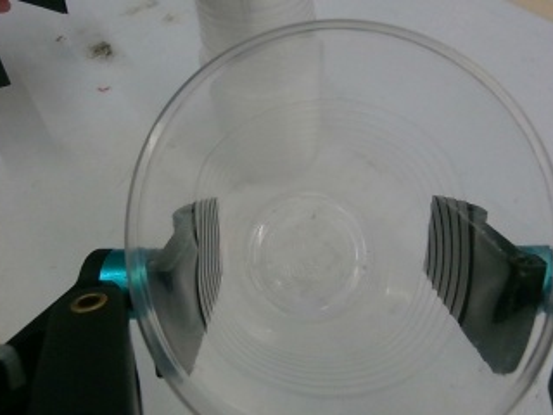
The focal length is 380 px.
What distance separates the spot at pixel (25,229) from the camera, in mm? roughly 263 mm
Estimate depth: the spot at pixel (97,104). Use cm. roughly 32.0 cm
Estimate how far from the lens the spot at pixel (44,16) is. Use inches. roughly 15.3 in
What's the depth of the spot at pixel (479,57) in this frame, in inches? roughly 12.7 in
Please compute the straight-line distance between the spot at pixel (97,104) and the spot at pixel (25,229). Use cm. roughly 12.0 cm
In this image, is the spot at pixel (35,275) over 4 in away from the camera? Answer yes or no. yes
